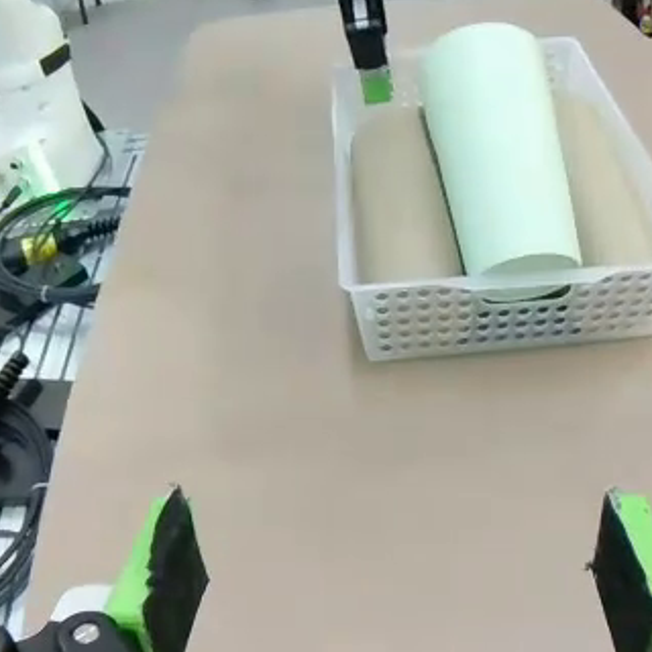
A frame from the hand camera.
Q: What would you say the width of the mint cup at x=500, y=147 is?
A: 3.0 in
Q: Based on this photo, what's the distance between the basket at x=518, y=316 and the mint cup at x=500, y=147?
A: They're about 3.9 in apart.
